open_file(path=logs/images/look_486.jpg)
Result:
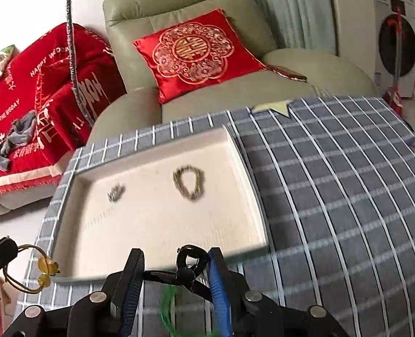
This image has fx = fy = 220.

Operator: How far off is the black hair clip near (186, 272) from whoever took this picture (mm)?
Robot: Around 114 millimetres.
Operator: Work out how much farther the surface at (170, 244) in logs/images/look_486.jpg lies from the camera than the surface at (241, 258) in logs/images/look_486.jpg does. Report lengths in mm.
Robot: It's 45 millimetres farther away.
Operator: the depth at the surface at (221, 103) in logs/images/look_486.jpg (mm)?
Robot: About 652 millimetres from the camera.
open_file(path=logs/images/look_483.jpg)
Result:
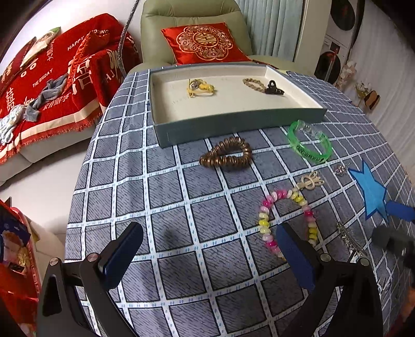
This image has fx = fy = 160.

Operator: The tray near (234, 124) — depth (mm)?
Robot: Roughly 188 millimetres from the viewpoint.
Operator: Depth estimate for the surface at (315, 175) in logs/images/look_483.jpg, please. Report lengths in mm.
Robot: 168 millimetres or so.
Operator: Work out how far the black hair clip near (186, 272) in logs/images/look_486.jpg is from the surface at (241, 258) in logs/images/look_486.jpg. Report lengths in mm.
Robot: Close to 116 millimetres.
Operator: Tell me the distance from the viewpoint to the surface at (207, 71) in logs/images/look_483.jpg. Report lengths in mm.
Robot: It's about 302 millimetres away.
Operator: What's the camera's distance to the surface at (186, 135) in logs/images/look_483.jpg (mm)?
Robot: Approximately 179 millimetres.
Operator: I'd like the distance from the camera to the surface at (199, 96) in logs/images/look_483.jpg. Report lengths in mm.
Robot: The camera is 250 millimetres from the surface at (199, 96) in logs/images/look_483.jpg.
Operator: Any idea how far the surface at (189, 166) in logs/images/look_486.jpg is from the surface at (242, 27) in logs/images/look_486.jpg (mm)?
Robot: ~875 millimetres
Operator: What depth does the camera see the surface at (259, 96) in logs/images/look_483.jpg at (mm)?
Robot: The depth is 263 millimetres.
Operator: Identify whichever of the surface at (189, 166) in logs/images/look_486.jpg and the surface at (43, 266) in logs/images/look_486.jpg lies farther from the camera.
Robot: The surface at (189, 166) in logs/images/look_486.jpg is the farther one.
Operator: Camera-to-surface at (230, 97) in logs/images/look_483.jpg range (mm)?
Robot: 252 millimetres from the camera.
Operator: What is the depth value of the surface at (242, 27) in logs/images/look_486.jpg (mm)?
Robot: Looks like 879 millimetres.
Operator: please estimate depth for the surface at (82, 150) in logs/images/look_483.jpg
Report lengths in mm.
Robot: I'd say 903 millimetres.
